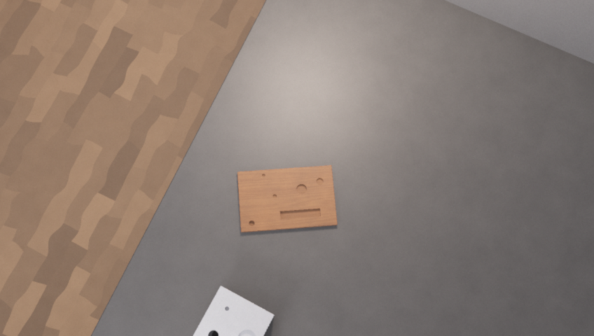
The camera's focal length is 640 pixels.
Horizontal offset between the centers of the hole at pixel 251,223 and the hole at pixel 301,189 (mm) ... 112 mm
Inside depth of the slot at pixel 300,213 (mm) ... 5 mm
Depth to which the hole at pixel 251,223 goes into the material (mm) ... 5 mm
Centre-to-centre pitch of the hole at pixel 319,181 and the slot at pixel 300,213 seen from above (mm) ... 71 mm
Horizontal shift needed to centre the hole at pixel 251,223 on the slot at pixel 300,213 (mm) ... 91 mm
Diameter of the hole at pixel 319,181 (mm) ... 14 mm
